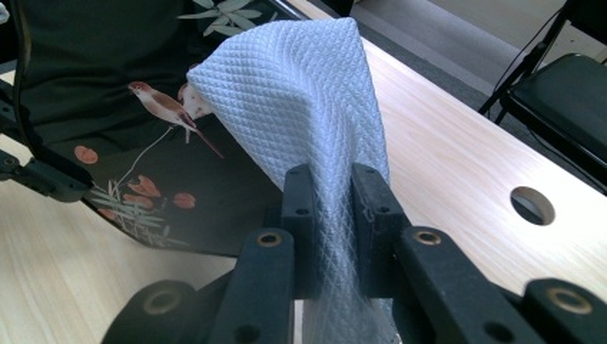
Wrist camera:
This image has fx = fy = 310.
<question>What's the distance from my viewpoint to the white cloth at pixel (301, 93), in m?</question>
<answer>0.106m, roughly.</answer>
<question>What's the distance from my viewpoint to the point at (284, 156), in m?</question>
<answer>0.113m, roughly.</answer>
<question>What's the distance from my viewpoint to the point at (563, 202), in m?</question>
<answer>0.363m, roughly.</answer>
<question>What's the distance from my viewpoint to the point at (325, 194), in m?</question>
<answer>0.093m, roughly.</answer>
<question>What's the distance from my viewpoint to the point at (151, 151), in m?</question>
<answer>0.195m, roughly.</answer>
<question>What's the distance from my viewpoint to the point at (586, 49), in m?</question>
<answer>1.021m, roughly.</answer>
